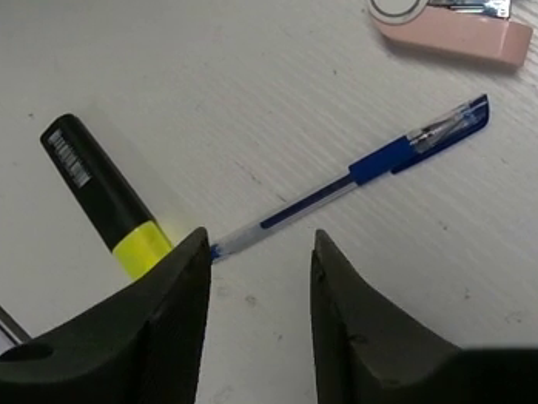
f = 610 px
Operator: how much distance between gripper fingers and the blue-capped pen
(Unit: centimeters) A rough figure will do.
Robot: approx. 13 centimetres
